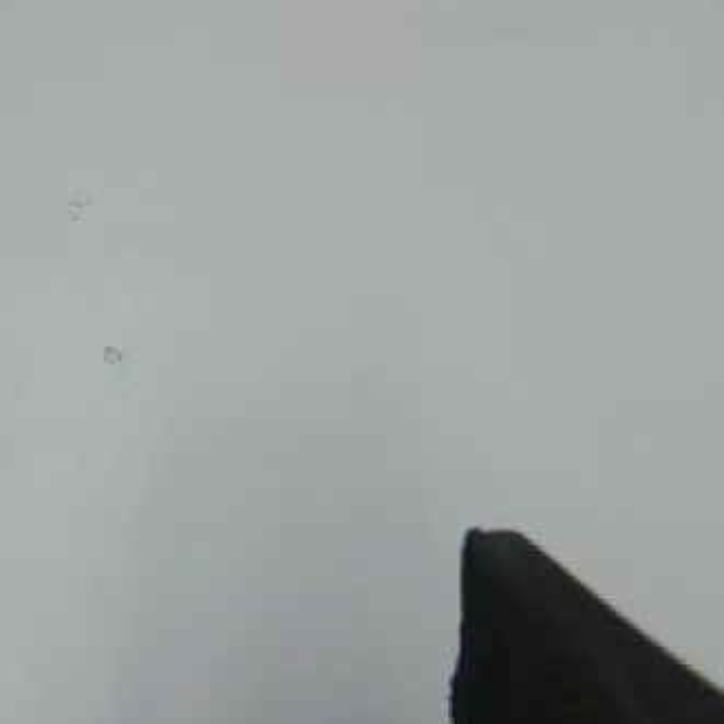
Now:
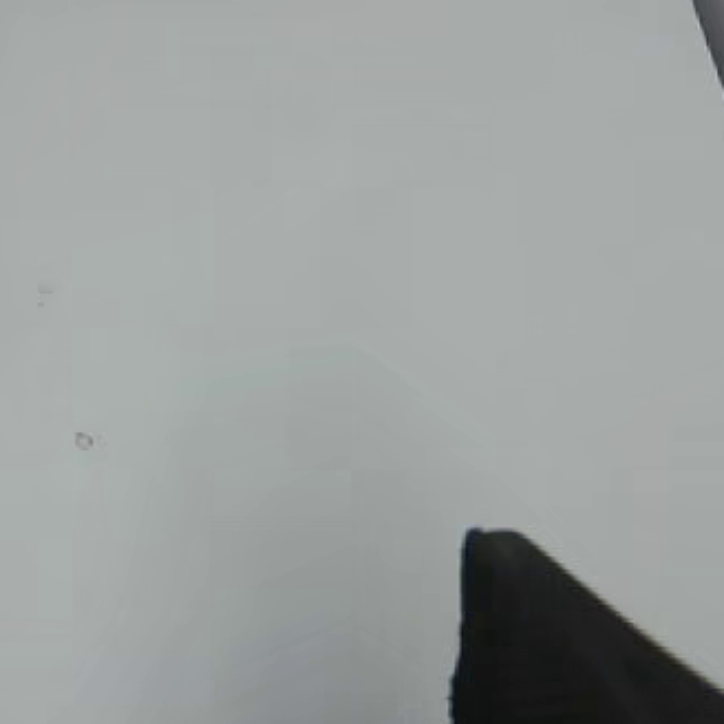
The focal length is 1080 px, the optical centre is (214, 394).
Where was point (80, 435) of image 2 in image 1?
[108, 350]
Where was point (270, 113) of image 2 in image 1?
[322, 50]
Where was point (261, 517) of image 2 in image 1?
[293, 445]
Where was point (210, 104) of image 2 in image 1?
[260, 37]
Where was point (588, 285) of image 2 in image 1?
[645, 240]
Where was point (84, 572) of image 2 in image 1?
[105, 486]
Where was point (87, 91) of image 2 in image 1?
[134, 15]
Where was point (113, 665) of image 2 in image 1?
[130, 581]
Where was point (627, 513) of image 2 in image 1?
[679, 468]
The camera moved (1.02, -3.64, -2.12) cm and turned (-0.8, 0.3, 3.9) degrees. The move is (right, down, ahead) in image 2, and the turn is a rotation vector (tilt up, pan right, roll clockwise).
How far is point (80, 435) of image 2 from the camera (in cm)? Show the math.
Same point in image 1: (108, 350)
Lens distortion: small
Corrected for the turn = (108, 350) rotated by (0.8, -0.3, -3.9) degrees = (99, 342)
Parallax in y = 342 - 435 = -93 px
Pixels from centre = 342 - 394 = -52 px
Depth = (focal length * move down - pixels from centre * move ahead) / parallax = (1080 * (-3.64) - (-52) * (-2.12)) / (-93) = (-3931.2 - 110.24) / (-93) = -4041.44 / (-93) = 43.5 cm
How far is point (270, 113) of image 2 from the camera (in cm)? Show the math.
Same point in image 1: (322, 50)
Lens distortion: small
Corrected for the turn = (322, 50) rotated by (0.8, -0.3, -3.9) degrees = (293, 27)
Parallax in y = 27 - 113 = -86 px
Pixels from centre = 27 - 394 = -367 px
Depth = (focal length * move down - pixels from centre * move ahead) / parallax = (1080 * (-3.64) - (-367) * (-2.12)) / (-86) = (-3931.2 - 778.04) / (-86) = -4709.24 / (-86) = 54.8 cm
